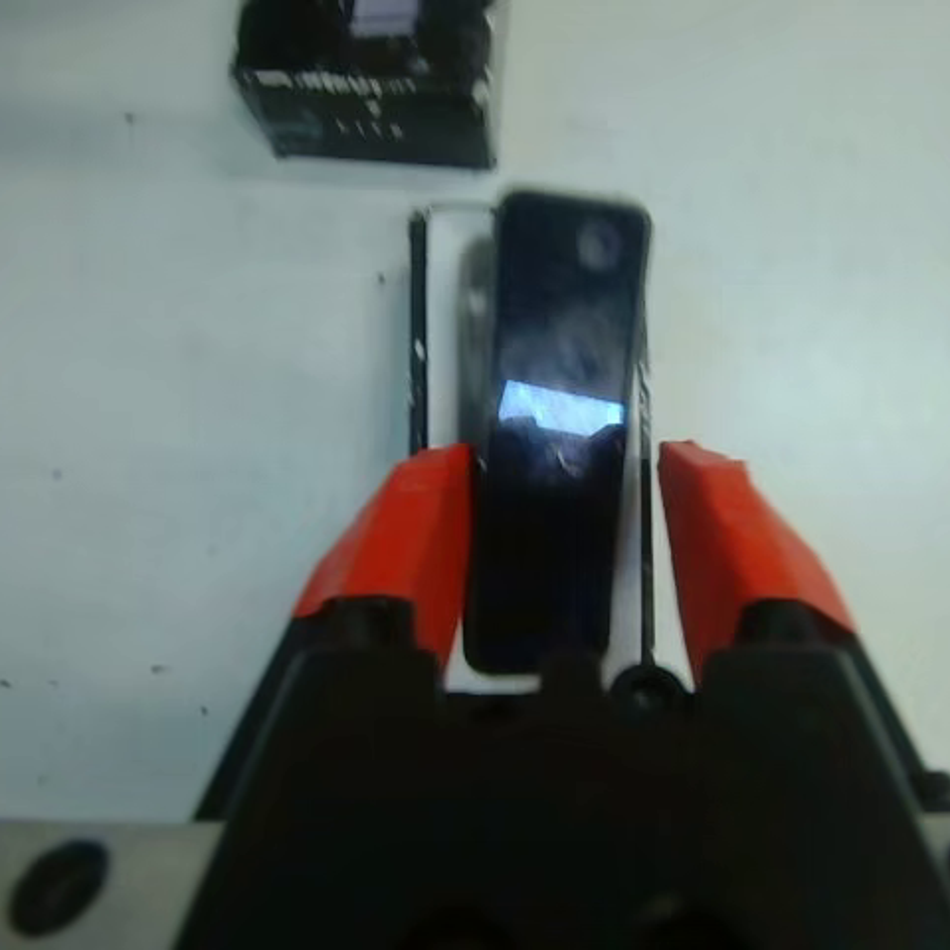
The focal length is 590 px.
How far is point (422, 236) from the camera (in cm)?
12.8
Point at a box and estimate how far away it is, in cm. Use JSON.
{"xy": [375, 80], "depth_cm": 12.4}
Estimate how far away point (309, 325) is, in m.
0.142
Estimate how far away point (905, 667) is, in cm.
14.6
